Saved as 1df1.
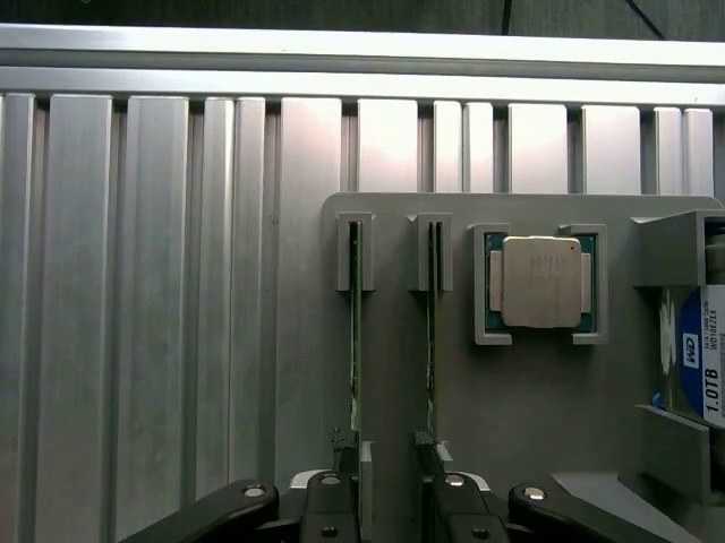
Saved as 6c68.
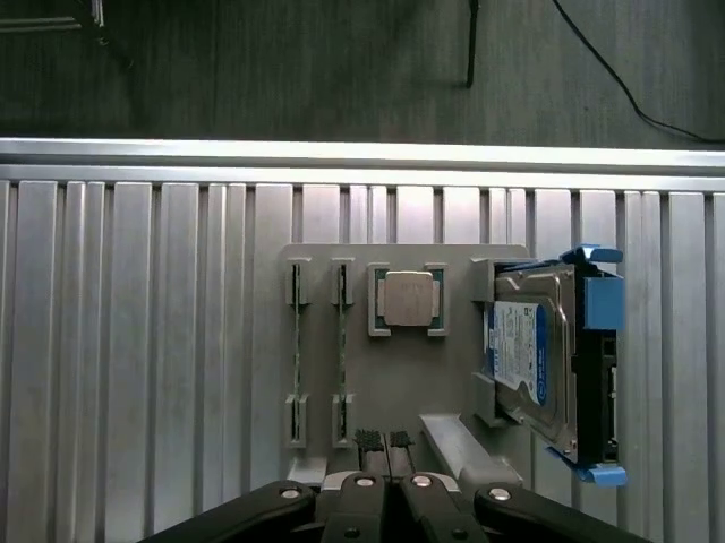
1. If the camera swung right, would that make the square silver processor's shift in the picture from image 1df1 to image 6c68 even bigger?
yes
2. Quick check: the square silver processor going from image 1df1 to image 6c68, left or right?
left
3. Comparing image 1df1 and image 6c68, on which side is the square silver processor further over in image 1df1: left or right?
right
